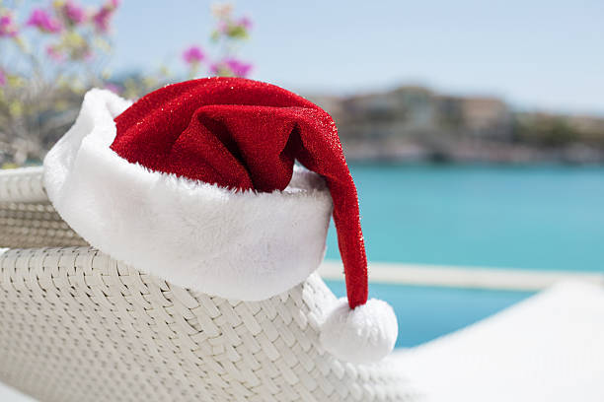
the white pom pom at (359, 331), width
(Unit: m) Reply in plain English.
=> The width of the white pom pom at (359, 331) is 0.075 m.
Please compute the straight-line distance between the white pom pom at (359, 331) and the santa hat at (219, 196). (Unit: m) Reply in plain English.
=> The Euclidean distance from the white pom pom at (359, 331) to the santa hat at (219, 196) measures 0.194 m.
